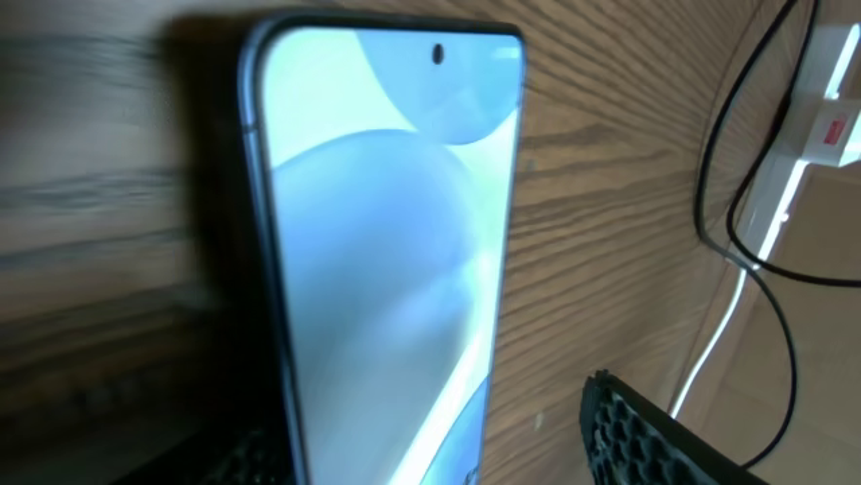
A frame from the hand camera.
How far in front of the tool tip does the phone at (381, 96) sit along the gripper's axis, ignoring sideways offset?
about 6 mm
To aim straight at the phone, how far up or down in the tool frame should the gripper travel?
62 mm up
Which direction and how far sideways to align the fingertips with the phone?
7 mm to the left
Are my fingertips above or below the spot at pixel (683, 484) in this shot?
above
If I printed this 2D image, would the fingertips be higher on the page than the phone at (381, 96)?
no
